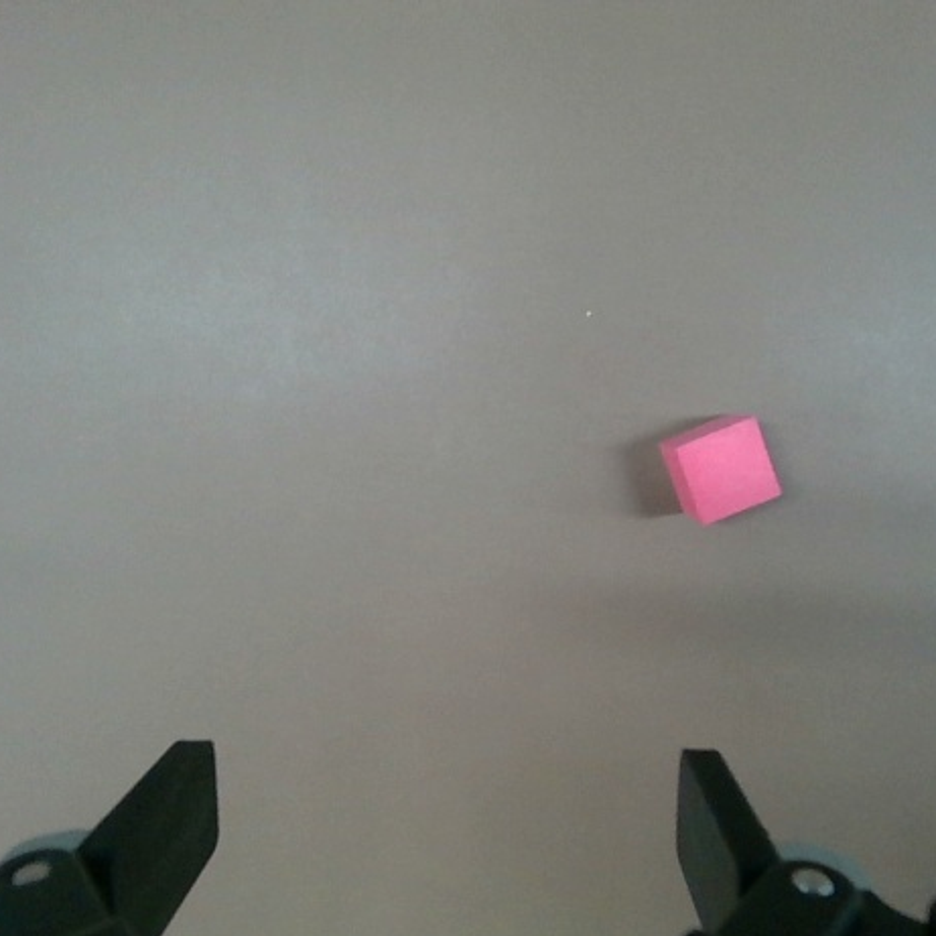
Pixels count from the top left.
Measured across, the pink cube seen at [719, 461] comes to 67 mm.
